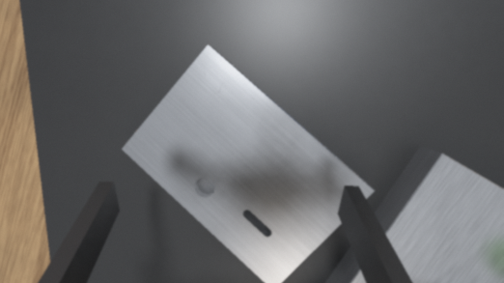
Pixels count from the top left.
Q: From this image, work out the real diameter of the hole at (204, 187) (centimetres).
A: 1.2 cm
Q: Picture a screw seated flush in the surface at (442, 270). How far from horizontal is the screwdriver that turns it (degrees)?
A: 90°
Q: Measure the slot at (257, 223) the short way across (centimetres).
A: 0.5 cm
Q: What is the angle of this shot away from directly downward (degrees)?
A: 9°
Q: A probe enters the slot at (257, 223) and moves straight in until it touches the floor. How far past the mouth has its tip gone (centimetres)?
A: 0.8 cm
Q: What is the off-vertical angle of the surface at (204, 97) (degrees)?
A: 90°
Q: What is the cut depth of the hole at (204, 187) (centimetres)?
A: 0.6 cm
